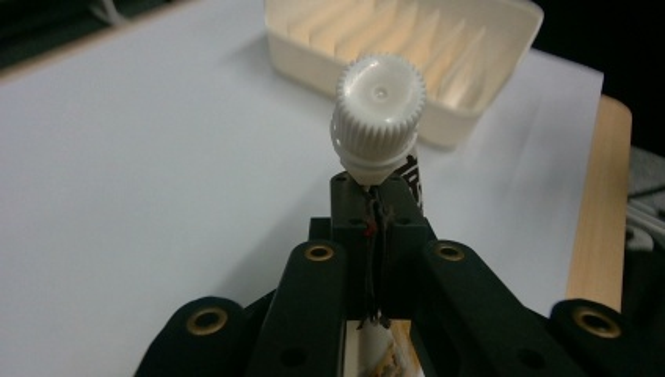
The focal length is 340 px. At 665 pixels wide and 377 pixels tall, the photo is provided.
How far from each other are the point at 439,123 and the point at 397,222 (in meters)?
0.226

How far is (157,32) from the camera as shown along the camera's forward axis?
39.3 centimetres

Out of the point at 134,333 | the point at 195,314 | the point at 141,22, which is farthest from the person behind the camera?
the point at 141,22

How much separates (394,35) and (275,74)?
0.128 m

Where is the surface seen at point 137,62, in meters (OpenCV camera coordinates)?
(-0.205, -0.133, 0.354)

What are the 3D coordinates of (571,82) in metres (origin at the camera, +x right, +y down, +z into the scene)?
(0.290, -0.129, 0.410)

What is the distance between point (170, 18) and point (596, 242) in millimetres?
503

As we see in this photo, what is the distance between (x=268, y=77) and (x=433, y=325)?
0.333 metres

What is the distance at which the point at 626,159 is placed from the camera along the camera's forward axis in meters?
0.346

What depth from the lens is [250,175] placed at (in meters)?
0.274

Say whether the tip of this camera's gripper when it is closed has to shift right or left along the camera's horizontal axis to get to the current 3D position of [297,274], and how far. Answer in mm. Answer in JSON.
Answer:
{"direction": "left", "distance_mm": 17}

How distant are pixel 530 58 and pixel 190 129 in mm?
422

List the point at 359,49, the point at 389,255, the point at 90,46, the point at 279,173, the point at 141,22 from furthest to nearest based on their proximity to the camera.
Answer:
the point at 141,22 > the point at 90,46 > the point at 359,49 > the point at 279,173 > the point at 389,255

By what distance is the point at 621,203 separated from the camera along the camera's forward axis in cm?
29.9

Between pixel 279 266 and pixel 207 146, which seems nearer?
pixel 279 266

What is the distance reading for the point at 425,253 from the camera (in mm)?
75

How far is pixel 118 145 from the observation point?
27.9 centimetres

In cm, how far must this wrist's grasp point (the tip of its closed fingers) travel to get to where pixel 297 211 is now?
14.8

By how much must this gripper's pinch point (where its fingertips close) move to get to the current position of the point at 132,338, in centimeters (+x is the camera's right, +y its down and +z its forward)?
(-12.3, 7.7, 7.8)

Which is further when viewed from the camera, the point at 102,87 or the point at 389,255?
the point at 102,87

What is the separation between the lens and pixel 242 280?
0.219 m

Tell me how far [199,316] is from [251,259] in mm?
173

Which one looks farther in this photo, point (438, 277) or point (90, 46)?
point (90, 46)

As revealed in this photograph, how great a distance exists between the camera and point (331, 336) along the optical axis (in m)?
0.052

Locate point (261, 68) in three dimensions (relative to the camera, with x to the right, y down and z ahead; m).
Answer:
(-0.077, -0.130, 0.368)

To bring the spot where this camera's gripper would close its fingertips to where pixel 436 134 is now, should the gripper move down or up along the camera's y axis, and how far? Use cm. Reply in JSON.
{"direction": "up", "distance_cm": 5.5}

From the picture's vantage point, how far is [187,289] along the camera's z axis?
212mm
